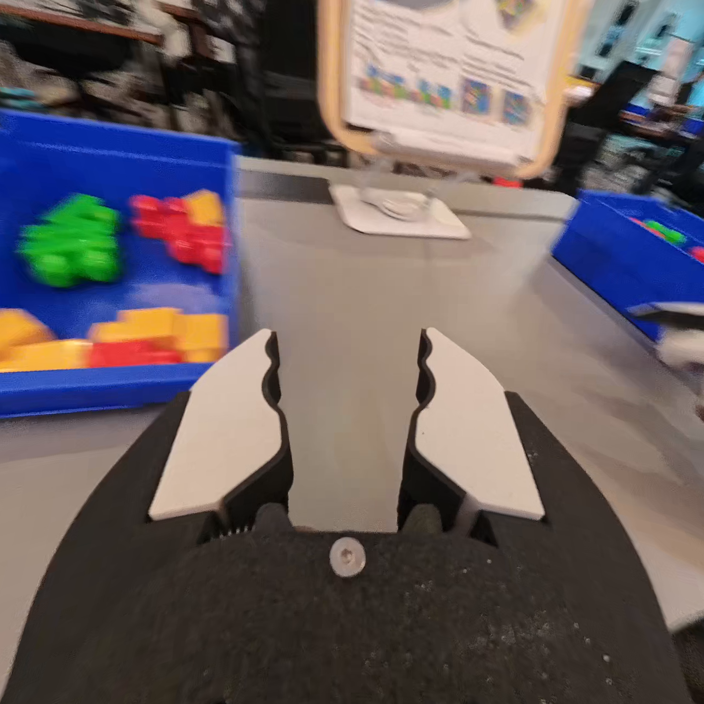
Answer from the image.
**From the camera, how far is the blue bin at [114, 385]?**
around 18.2 cm

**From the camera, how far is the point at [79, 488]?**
around 18.6 cm

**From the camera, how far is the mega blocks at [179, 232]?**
around 32.0 cm

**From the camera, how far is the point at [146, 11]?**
around 166.6 cm

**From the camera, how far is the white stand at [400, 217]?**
around 50.9 cm

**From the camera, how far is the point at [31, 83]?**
around 231.2 cm

